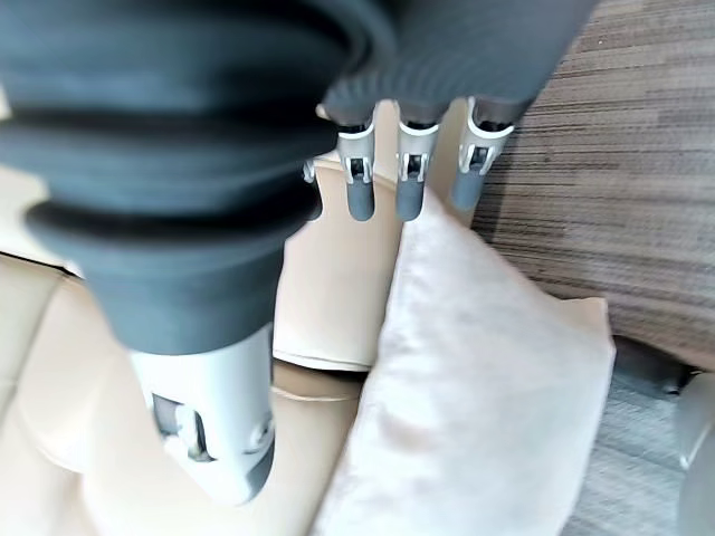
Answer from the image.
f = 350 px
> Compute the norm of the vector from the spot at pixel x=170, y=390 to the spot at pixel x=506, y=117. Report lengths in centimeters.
11.0 cm
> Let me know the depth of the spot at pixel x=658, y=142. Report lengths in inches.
20.3 in
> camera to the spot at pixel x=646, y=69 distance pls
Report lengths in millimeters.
538 mm
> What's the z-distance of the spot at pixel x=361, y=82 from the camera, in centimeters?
7.1 cm
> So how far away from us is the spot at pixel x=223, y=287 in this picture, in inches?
2.4 in
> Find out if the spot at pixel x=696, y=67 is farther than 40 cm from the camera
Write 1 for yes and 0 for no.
1
